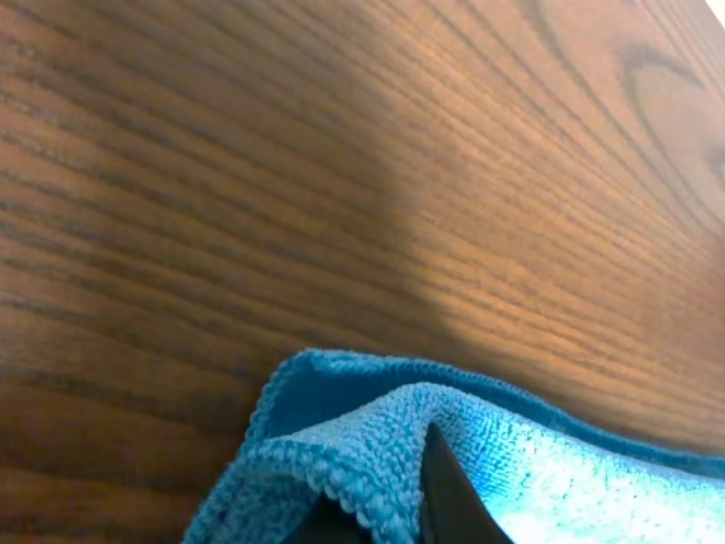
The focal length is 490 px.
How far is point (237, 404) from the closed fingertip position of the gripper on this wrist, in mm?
33

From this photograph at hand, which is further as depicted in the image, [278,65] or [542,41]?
[542,41]

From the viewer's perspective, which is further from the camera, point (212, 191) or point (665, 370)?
point (665, 370)

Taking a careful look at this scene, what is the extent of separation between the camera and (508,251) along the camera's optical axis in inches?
6.21

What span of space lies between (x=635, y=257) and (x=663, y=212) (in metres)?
0.041

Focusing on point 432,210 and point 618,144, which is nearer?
point 432,210

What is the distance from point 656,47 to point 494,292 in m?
0.185

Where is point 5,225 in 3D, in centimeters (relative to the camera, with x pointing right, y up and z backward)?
(-5.9, 0.8, -8.4)

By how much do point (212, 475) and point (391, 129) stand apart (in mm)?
95

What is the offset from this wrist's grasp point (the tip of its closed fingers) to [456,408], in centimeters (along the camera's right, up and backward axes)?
(1.6, 0.3, -1.5)

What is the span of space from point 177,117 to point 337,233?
0.141ft

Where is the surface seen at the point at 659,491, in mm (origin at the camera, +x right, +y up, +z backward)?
(96, -71, -151)

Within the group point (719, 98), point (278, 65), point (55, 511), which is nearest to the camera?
point (55, 511)

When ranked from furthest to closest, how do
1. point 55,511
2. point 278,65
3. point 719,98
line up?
point 719,98 > point 278,65 > point 55,511

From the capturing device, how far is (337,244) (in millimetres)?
121

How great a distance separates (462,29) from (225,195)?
0.099m

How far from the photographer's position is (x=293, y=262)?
0.114 metres

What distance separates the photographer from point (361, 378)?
0.114 m

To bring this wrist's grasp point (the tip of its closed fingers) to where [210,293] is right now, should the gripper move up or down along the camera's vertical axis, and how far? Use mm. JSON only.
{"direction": "up", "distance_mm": 29}

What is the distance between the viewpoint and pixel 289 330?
0.112 m

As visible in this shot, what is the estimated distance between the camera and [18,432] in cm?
8.3

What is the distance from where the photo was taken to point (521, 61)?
0.171 metres

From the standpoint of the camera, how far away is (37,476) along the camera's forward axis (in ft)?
0.275

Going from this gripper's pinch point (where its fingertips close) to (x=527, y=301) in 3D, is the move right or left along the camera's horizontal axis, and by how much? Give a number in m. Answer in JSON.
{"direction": "right", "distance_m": 0.050}

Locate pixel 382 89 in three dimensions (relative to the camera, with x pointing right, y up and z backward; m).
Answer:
(0.006, 0.049, -0.133)

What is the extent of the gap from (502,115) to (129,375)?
13.4 centimetres

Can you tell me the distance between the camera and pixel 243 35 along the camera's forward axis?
0.366 feet
